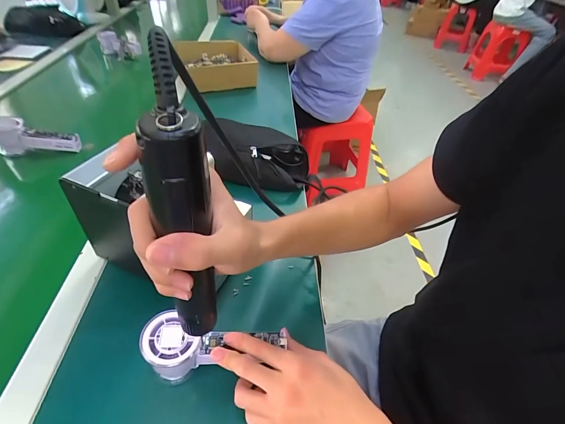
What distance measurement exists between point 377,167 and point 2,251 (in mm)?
1933

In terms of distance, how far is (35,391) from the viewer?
1.277 ft

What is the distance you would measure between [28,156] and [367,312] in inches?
48.18

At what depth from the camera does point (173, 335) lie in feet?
1.02

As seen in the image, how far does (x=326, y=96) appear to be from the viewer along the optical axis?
1.29 meters

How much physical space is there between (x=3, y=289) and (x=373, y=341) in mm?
714

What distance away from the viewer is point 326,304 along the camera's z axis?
50.52 inches

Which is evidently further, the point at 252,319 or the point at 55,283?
the point at 55,283

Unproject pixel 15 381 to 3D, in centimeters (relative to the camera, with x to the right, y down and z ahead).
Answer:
(-33.1, 21.1, 38.7)

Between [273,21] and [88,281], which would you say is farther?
[273,21]

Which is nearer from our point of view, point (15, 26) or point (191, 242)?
point (191, 242)

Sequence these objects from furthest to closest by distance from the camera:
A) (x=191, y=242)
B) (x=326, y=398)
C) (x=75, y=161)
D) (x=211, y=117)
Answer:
1. (x=75, y=161)
2. (x=326, y=398)
3. (x=211, y=117)
4. (x=191, y=242)

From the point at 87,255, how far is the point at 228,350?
27.0 centimetres

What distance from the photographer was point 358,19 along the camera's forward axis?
107.6 cm

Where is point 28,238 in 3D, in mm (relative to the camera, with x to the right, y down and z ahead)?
(-515, 54, 631)

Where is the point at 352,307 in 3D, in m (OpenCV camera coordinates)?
(0.292, 0.400, 1.301)

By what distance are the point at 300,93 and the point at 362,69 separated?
26.4 cm

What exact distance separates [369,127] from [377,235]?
1.19 m

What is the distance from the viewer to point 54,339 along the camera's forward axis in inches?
16.25

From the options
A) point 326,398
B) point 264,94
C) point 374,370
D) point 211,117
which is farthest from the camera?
point 264,94

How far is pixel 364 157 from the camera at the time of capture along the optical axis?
5.108 ft

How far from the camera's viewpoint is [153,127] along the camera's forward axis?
0.16m

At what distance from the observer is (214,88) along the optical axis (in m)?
0.95
